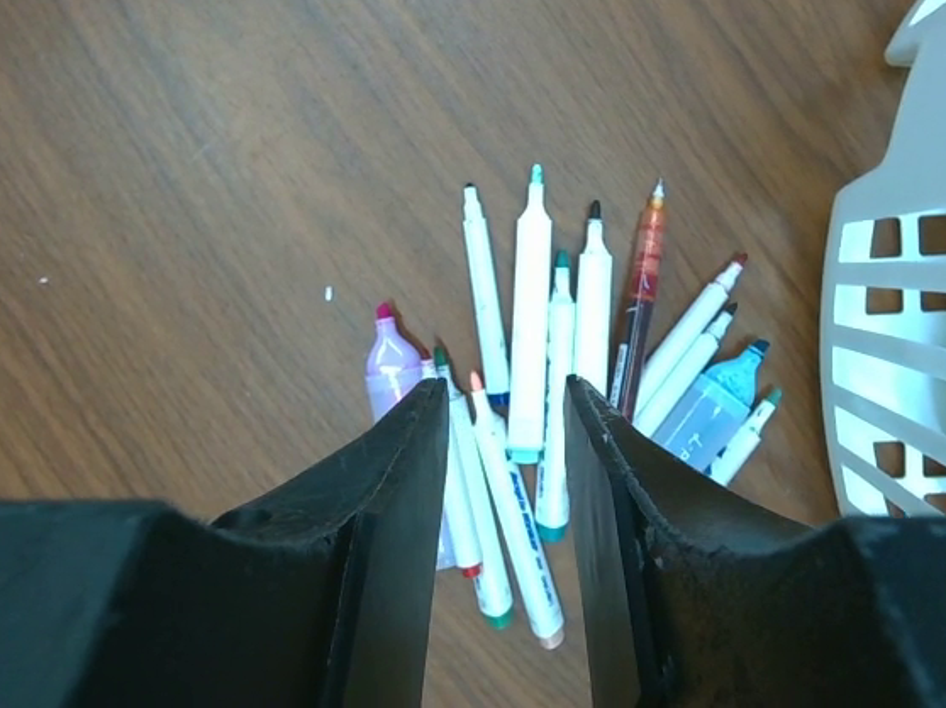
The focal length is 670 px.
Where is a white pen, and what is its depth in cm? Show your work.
Pixel: (536, 226)
Edge pixels: (524, 463), (536, 165)
Size in the image = sqrt((536 - 524)**2 + (463 - 165)**2) = 298 px
Actual size ~ 11.3 cm
Distance = focal length * actual size / size in the image = 670 * 11.3 / 298 = 25.4 cm
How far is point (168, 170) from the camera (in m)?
0.254
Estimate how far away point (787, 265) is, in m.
0.260
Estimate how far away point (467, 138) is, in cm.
25.5
